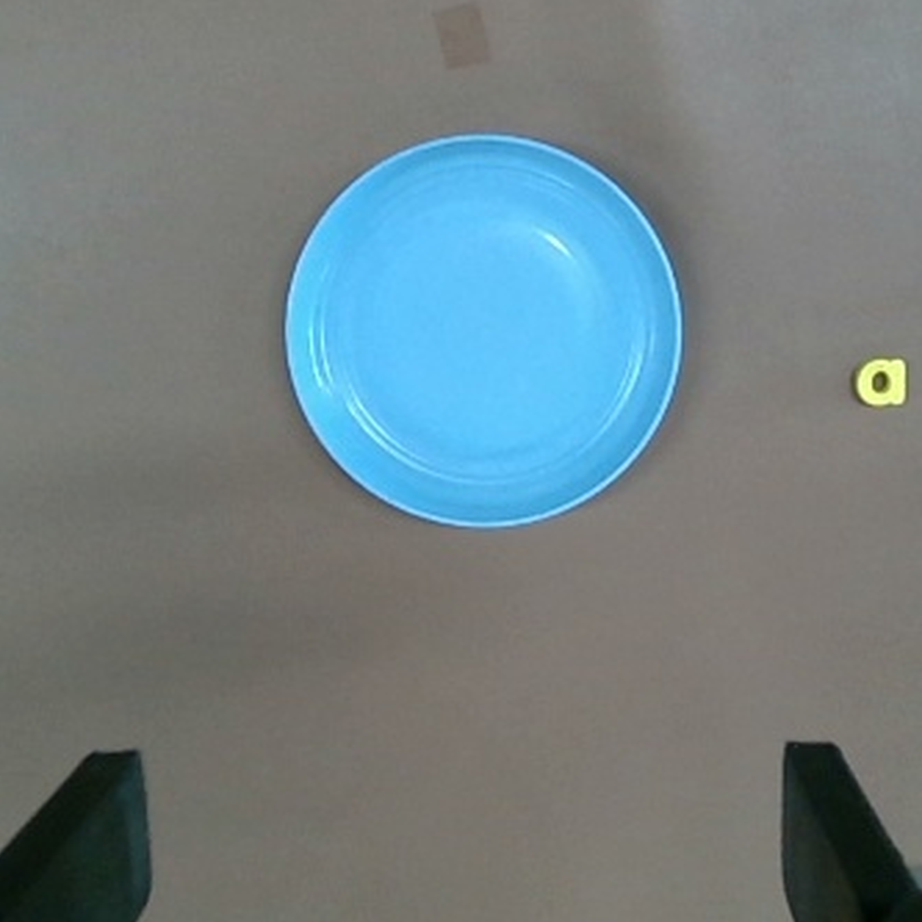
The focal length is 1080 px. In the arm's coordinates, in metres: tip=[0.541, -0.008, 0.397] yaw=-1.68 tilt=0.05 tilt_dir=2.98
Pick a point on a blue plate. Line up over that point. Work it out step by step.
Blue plate: at (483, 333)
Going straight down, the gripper lands at: (520, 373)
Offset right in the image ≈ -0.018 m
Offset up in the image ≈ 0.021 m
Image right, in the arm's axes = (cos(yaw), sin(yaw)) = (cos(-1.68), sin(-1.68)) = (-0.109, -0.994)
Image up, in the arm's axes = (-sin(yaw), cos(yaw)) = (0.994, -0.109)
Move = offset right · image right + offset up · image up = -0.018 · (-0.109, -0.994) + 0.021 · (0.994, -0.109) = (0.023, 0.016) m
Goal = tip + move = (0.541, -0.008) + (0.023, 0.016) = (0.564, 0.008) m
Distance to move = √(0.023² + 0.016²) = 0.028 m
Lined up before the move (within 0.02 m)? 0.028 ≥ 0.02, so no
